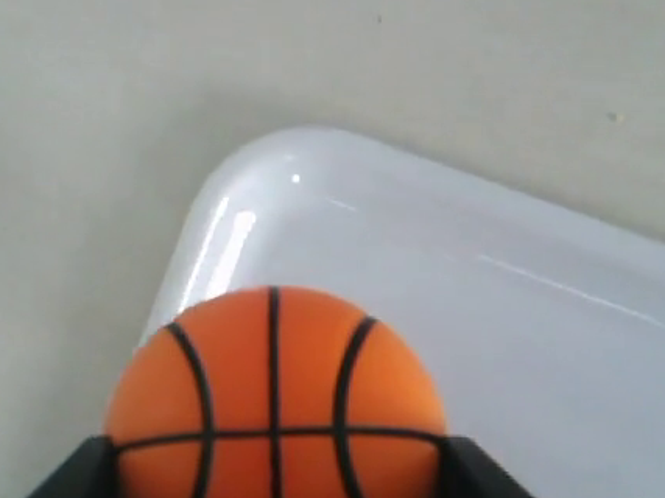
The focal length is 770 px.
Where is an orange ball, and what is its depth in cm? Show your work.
Pixel: (276, 422)
Endpoints: (117, 451), (434, 495)
Apparent size = √((434 − 117)² + (495 − 451)²) = 320 px
True size ≈ 4.5 cm
Distance = focal length × true size / apparent size = 770 × 4.5 / 320 = 10.8 cm
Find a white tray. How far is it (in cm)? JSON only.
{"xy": [605, 360], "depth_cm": 17.7}
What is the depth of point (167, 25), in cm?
20.1
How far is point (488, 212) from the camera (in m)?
0.180
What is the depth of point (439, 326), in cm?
18.5
